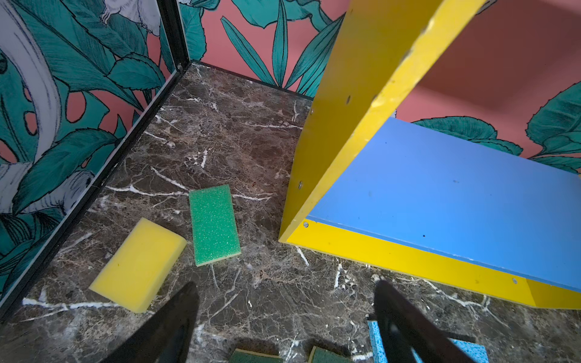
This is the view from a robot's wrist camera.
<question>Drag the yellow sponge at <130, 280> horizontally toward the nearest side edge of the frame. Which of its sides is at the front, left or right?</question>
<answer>left</answer>
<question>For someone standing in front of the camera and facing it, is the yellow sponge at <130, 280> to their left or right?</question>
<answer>right</answer>
